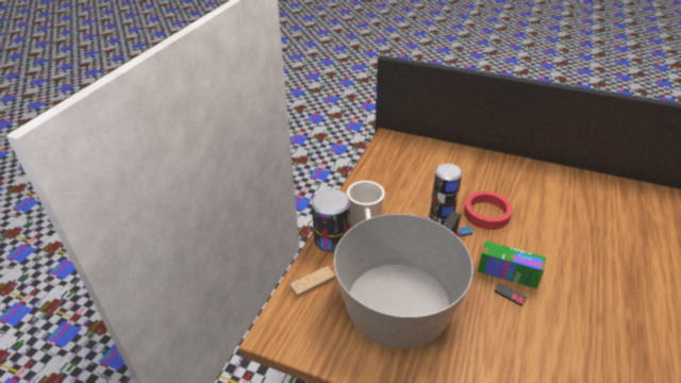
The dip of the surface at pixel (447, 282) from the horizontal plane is 77 deg.
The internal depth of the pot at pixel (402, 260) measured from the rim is 11.3 cm.
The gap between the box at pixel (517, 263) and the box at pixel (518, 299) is 1.6 cm.
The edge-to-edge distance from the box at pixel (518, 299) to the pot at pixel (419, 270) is 8.6 cm.
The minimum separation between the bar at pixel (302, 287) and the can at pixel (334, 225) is 4.3 cm.
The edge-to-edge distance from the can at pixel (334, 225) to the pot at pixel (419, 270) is 5.4 cm.
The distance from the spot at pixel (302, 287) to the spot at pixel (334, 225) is 13.1 cm.
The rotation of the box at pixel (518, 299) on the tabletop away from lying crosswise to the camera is 38 deg.
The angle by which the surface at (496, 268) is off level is 90 deg.
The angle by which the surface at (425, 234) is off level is 80 deg.
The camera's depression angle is 40 deg.
